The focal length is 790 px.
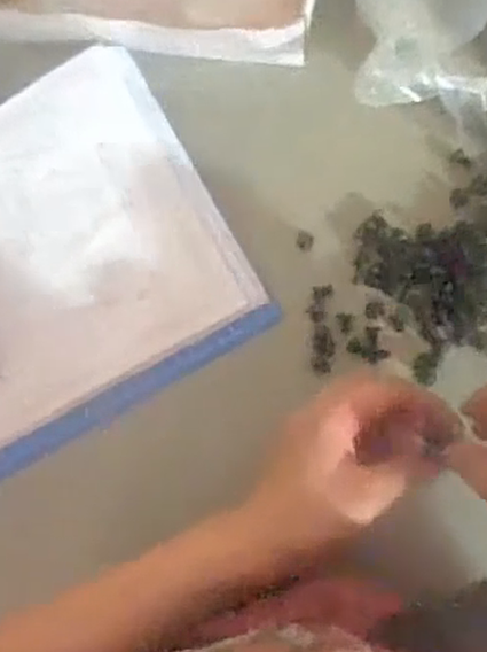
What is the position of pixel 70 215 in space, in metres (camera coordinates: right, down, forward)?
(-0.115, -0.072, 0.531)

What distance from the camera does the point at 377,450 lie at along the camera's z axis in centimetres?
43.1

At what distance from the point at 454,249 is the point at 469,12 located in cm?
14.3

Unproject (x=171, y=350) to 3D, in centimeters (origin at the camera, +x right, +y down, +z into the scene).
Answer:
(-4.7, 1.7, 51.4)

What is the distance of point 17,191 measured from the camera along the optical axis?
528mm

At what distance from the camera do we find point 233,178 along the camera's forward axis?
21.82 inches

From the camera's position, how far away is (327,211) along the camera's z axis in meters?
0.542

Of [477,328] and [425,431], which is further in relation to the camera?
[477,328]

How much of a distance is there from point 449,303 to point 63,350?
0.249 meters

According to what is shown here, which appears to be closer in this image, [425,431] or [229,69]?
[425,431]

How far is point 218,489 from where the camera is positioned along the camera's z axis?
0.503 meters

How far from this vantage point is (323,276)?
0.525 metres

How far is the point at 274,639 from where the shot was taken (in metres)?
0.293

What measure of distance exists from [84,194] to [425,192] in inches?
8.79

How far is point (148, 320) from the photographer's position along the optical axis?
52.1 centimetres

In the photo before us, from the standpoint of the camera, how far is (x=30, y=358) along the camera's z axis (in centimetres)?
50.8

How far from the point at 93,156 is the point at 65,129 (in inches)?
1.00

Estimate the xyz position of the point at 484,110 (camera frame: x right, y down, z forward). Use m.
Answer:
(0.145, -0.128, 0.511)

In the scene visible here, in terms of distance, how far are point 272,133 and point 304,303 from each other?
0.122m

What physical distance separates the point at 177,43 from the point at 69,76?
0.244ft

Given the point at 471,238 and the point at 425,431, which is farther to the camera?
the point at 471,238
